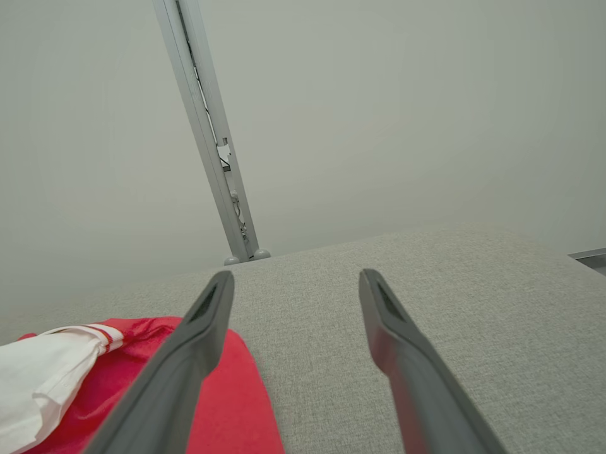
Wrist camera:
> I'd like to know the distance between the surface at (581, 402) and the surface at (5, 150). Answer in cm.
89.7 centimeters
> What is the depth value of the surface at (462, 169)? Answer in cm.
69.0 centimeters
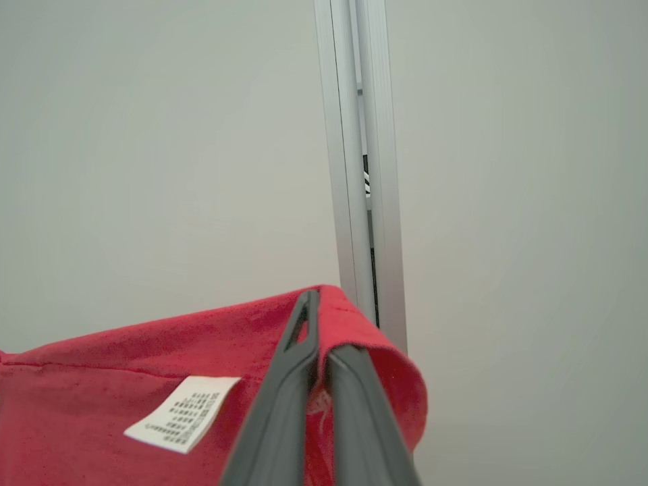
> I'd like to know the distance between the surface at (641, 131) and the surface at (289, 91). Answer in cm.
32.9 centimeters
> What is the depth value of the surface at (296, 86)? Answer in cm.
37.2 centimeters
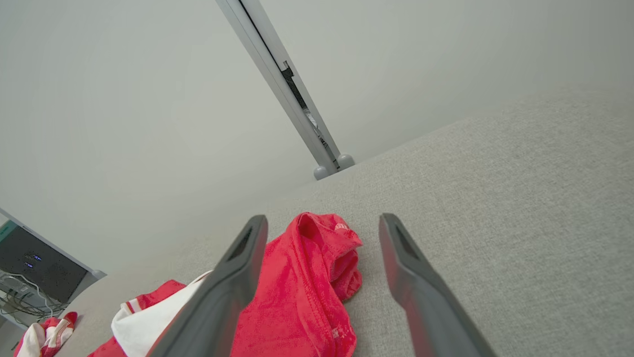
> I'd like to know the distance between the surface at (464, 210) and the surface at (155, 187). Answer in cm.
80.1 centimeters
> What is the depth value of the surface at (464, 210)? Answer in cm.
26.3 centimeters
